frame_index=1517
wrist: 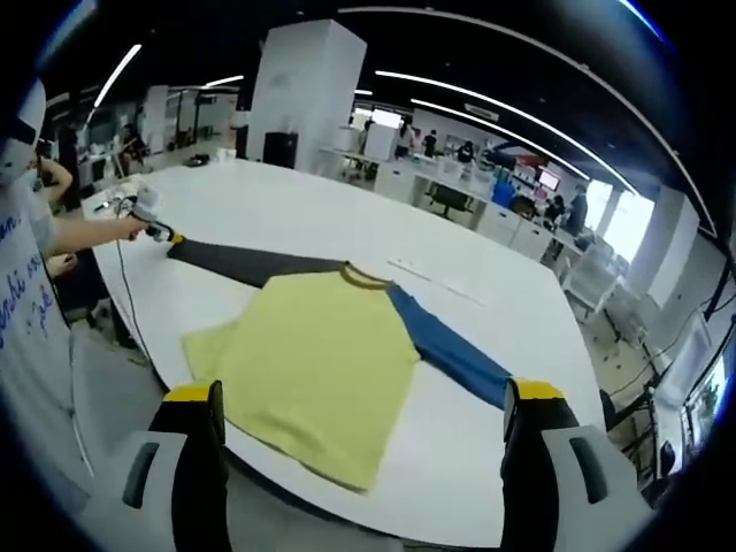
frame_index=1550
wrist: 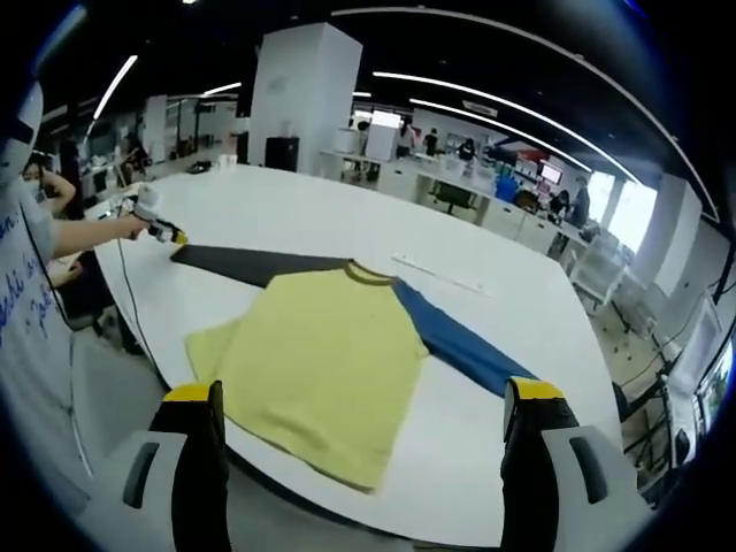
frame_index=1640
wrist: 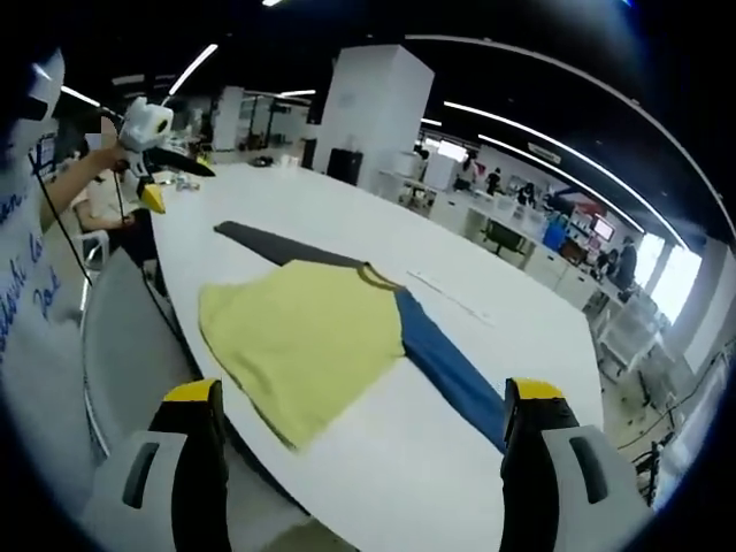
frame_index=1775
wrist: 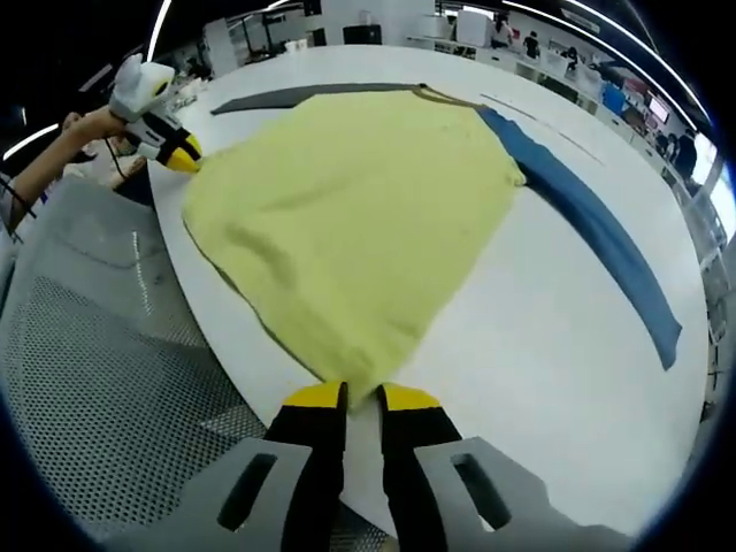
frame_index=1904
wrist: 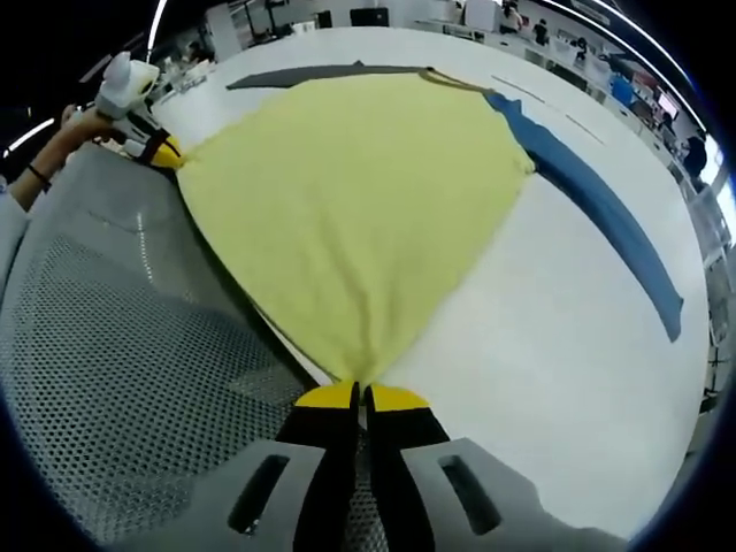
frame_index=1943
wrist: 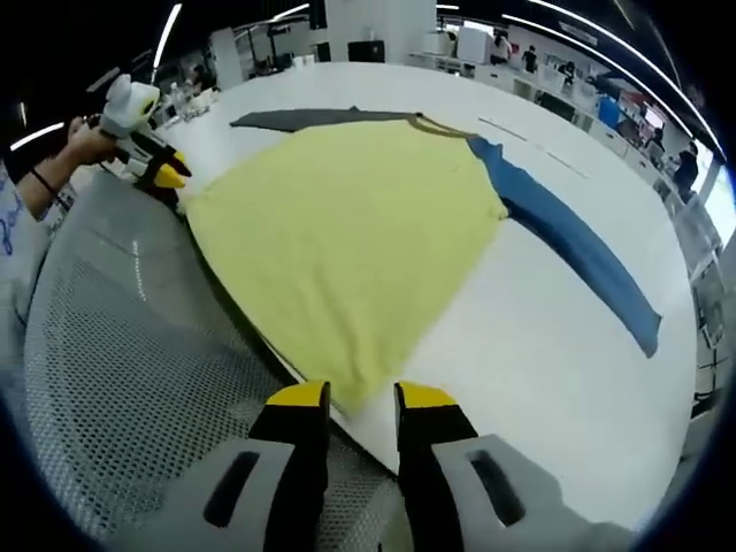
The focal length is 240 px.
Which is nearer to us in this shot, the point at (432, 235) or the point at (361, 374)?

the point at (361, 374)

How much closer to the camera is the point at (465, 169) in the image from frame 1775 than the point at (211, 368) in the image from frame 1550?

9.2 cm

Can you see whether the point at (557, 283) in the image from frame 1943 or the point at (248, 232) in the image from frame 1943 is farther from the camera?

the point at (248, 232) in the image from frame 1943

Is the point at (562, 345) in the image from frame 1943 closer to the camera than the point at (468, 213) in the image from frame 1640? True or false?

true

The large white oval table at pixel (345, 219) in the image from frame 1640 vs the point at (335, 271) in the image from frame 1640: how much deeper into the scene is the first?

34.4 cm

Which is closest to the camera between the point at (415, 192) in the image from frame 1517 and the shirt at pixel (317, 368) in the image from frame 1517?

the shirt at pixel (317, 368) in the image from frame 1517

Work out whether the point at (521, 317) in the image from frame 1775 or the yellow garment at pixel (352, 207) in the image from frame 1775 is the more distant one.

the yellow garment at pixel (352, 207) in the image from frame 1775

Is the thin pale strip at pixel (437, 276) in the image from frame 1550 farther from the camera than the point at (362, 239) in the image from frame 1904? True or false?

true

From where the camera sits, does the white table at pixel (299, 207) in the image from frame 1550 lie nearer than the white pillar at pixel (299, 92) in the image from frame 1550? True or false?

true

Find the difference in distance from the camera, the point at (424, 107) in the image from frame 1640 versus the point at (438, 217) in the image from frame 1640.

48.3 cm

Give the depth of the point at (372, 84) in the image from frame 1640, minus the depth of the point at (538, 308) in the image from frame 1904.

226.7 cm

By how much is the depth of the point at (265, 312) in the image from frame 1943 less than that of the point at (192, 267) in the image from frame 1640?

27.9 cm

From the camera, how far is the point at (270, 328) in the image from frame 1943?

17.7 cm

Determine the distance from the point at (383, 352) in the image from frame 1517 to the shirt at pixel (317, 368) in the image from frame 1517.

11.7 cm

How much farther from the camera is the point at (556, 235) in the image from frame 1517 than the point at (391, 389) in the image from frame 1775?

183.0 cm

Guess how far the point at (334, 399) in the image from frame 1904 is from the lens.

9.3 cm

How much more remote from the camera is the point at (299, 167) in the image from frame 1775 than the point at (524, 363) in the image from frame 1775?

10.2 cm

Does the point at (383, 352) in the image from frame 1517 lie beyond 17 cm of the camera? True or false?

true

